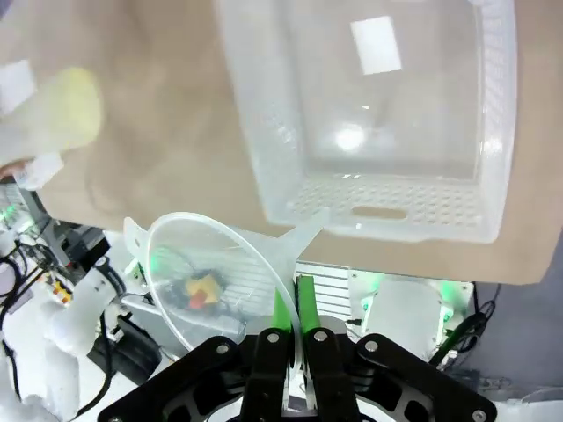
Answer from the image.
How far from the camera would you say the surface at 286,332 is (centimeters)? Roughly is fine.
11
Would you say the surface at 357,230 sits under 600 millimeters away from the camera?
yes
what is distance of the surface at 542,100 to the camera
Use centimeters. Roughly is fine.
20
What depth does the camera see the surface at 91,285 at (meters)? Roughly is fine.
0.77
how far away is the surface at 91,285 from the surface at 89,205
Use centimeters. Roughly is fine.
28
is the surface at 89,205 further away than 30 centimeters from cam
yes
